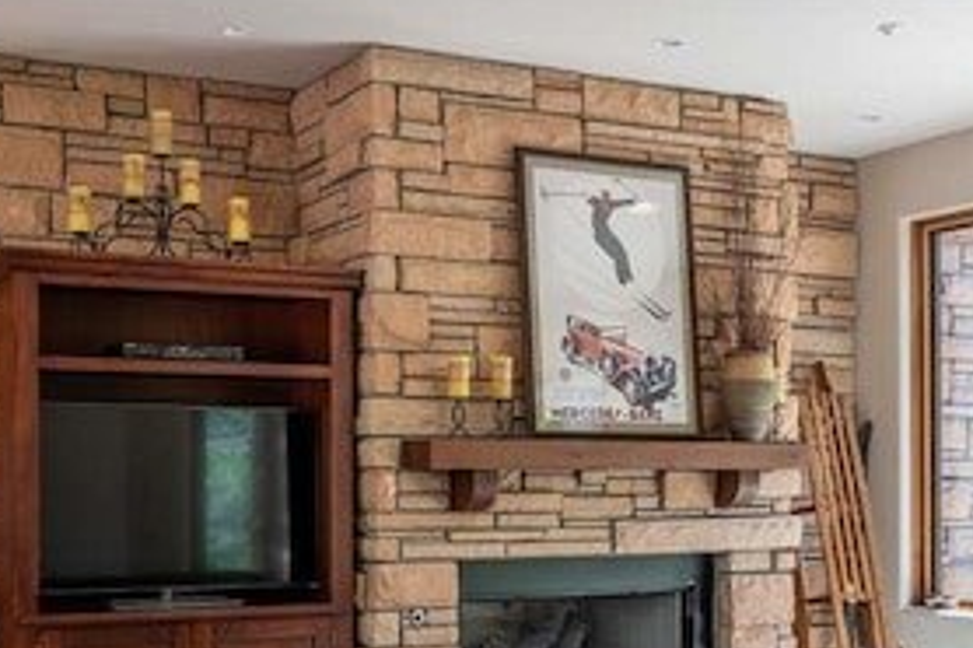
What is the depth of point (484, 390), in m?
5.625
